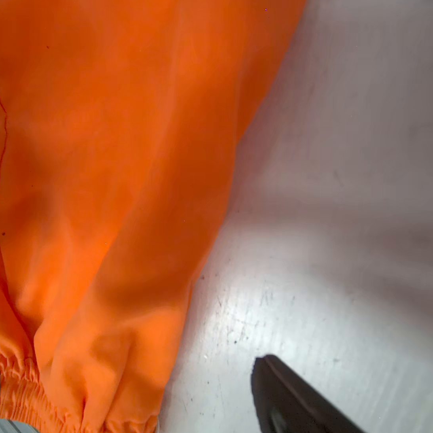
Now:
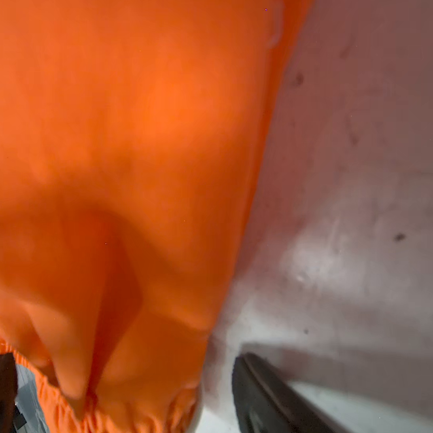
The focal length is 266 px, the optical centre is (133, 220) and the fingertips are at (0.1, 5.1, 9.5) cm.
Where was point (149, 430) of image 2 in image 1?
out of view
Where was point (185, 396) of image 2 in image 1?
[152, 420]
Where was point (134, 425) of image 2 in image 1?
out of view
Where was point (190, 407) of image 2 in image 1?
out of view
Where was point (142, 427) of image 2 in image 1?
out of view
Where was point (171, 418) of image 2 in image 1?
out of view
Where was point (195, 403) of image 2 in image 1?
[155, 429]
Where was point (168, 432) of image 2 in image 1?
out of view
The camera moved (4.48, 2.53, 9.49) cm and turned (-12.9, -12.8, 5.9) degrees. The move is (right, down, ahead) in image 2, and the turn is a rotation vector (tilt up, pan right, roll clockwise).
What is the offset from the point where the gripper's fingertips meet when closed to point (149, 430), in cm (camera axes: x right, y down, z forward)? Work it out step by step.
In image 1: out of view, so can't triangulate
Estimated depth ≈ 9.0 cm
Right of the camera ≈ 0.5 cm
Down from the camera ≈ 6.7 cm
Offset = (right, down, depth) − fingertips = (0.5, 6.7, 9.0) − (0.1, 5.1, 9.5) = (0.4, 1.6, -0.5) cm
Between the fingers? maybe
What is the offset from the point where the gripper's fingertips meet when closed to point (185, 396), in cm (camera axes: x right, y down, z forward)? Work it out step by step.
In image 1: (152, 420)
Lens distortion: small, but non-square pixels can throw off triangulation
Estimated depth ≈ 9.1 cm
Right of the camera ≈ 1.8 cm
Down from the camera ≈ 5.7 cm
Offset = (right, down, depth) − fingertips = (1.8, 5.7, 9.1) − (0.1, 5.1, 9.5) = (1.7, 0.6, -0.4) cm
Between the fingers? yes
